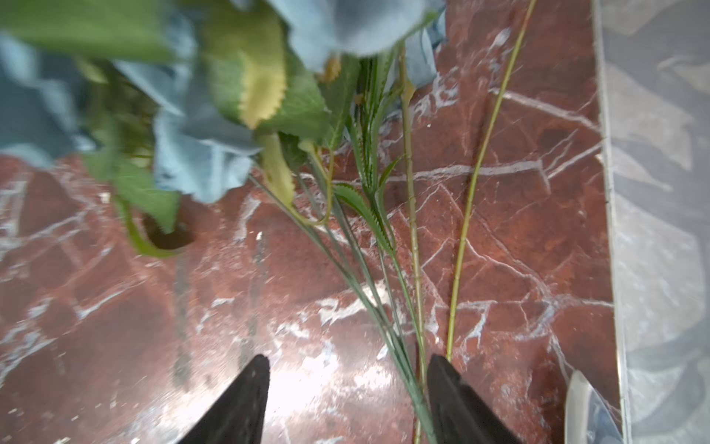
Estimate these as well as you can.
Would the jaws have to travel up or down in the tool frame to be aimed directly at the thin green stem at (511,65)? up
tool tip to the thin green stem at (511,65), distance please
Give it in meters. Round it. 0.20 m
